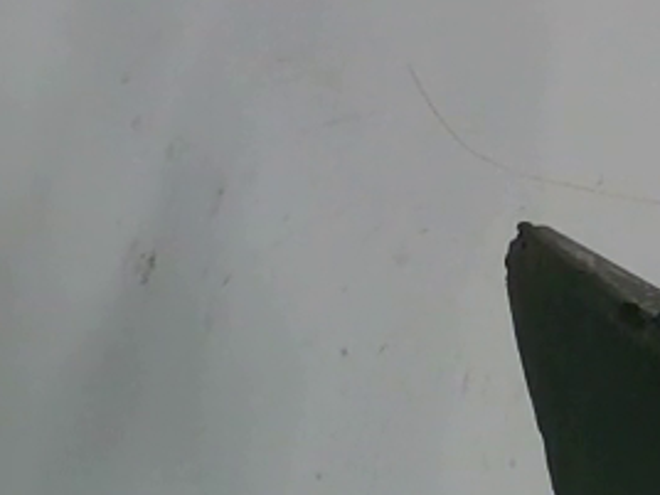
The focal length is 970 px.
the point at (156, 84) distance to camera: 28.4 centimetres
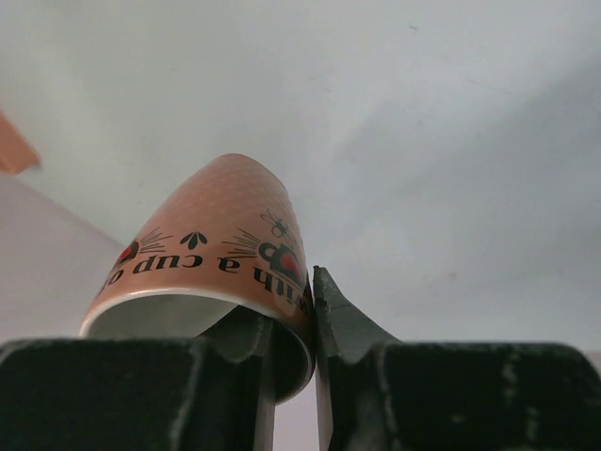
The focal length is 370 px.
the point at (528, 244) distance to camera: 31.7 centimetres
